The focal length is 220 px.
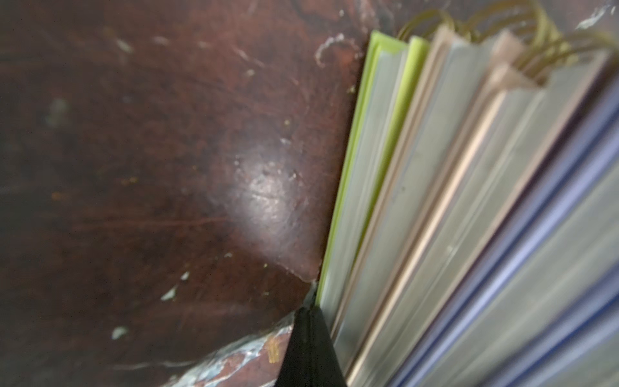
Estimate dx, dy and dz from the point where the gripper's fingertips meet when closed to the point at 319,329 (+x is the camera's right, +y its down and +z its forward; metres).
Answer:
(0.004, -0.004, -0.017)

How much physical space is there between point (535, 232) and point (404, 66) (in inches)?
1.59

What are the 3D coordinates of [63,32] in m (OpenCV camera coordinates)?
(-0.038, -0.023, 0.033)

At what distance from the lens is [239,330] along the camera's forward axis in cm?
8.3

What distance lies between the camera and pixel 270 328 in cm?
9.2

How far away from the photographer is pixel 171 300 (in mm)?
63

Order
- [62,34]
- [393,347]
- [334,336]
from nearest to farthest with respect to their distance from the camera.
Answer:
1. [62,34]
2. [393,347]
3. [334,336]

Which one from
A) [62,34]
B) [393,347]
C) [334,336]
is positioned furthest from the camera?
[334,336]

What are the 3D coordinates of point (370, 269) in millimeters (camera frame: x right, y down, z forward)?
(19, 22, 66)

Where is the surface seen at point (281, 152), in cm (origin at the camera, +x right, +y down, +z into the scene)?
(-0.8, -1.1, 6.0)

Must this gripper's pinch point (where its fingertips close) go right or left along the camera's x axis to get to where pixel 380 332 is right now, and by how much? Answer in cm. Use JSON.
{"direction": "right", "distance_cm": 2.1}

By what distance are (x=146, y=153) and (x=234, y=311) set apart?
0.057 meters

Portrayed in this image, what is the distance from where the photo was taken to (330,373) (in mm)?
61

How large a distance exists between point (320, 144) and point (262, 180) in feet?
0.065

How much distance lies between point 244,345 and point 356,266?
0.057 meters

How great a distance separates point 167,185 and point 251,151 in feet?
0.067

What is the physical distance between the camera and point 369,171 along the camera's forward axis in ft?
0.206

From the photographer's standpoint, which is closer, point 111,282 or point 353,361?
point 111,282

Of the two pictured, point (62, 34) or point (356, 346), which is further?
point (356, 346)

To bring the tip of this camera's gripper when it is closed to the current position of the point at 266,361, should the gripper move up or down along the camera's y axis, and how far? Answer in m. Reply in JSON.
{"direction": "down", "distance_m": 0.023}

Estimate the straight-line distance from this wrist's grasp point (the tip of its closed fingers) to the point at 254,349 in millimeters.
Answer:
27

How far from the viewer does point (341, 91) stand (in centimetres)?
6.1

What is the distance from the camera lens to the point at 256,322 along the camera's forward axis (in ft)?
0.281

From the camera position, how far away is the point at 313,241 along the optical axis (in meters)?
0.082

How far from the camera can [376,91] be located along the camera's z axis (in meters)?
0.058

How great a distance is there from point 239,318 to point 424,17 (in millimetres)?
111
